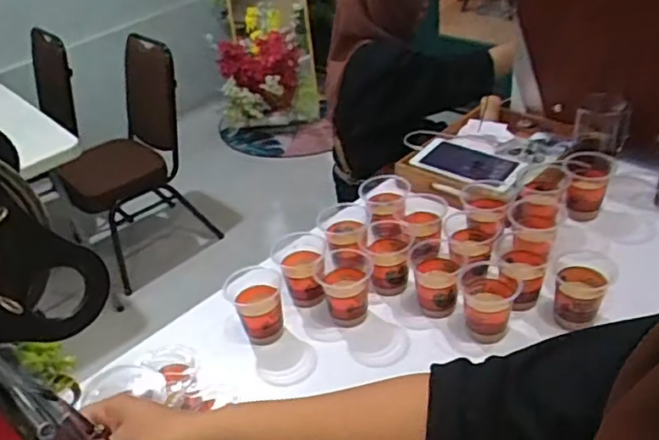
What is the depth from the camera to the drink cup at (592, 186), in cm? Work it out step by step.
Opposite edges: (588, 151), (588, 221)
Actual span across the view ~ 12.5 cm
Span in the image = 221 - 151 = 70 px
Focal length ~ 610 px
Depth = focal length * actual span / span in the image = 610 * 12.5 / 70 = 108.9 cm
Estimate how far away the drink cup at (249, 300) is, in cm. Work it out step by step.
Opposite edges: (255, 265), (255, 345)
Actual span across the view ~ 12.4 cm
Span in the image = 345 - 265 = 80 px
Depth = focal length * actual span / span in the image = 610 * 12.4 / 80 = 94.5 cm
